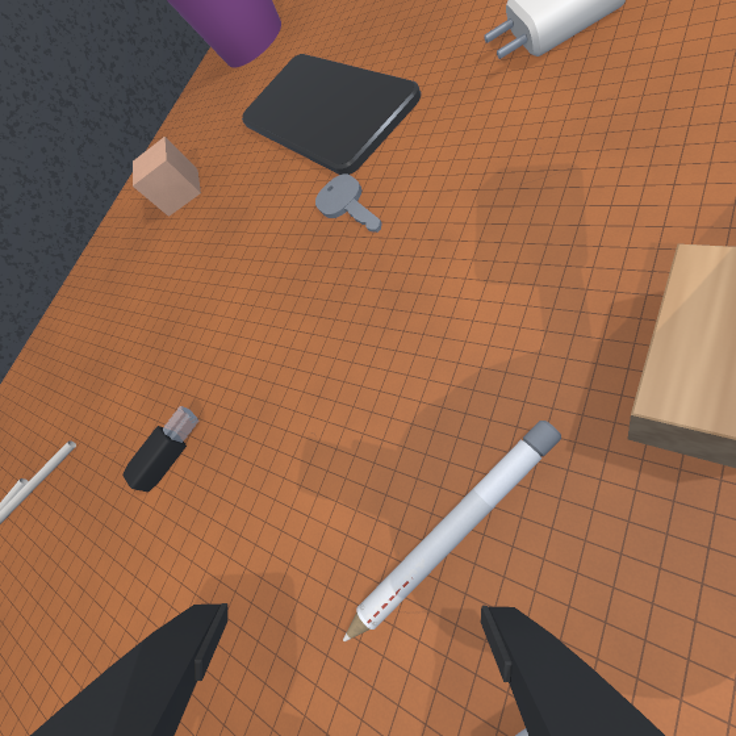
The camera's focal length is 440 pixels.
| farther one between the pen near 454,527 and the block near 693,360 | The pen. |
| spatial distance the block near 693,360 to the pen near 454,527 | 8.8cm. |
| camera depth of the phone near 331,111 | 29.0cm. |
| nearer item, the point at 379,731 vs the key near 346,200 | The point at 379,731. |
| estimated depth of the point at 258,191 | 30.6cm. |
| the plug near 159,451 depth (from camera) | 22.6cm. |
